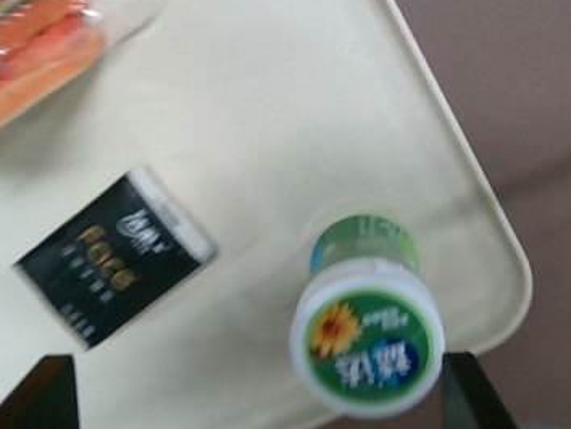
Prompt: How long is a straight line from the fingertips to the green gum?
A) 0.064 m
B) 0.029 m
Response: A

